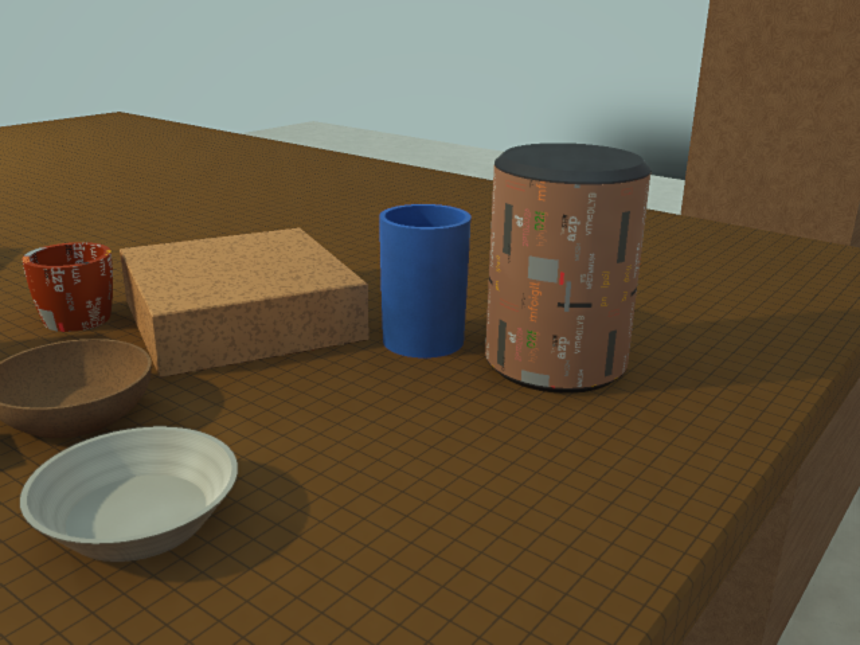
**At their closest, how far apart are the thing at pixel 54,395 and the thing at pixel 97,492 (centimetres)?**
2

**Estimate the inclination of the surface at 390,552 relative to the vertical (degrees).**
90

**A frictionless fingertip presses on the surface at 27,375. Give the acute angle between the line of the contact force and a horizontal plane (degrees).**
29

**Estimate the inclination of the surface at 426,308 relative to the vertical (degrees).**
1

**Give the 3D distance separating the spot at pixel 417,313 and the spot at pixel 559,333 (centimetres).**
8

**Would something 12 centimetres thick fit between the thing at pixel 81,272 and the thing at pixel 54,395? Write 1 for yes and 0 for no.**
0

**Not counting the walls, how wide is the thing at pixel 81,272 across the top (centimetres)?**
4

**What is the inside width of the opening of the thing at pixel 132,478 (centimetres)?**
7

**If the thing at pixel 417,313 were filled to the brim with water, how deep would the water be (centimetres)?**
7

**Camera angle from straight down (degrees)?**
67

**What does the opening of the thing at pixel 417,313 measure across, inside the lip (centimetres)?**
4

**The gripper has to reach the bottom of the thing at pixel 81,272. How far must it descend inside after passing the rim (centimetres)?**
4

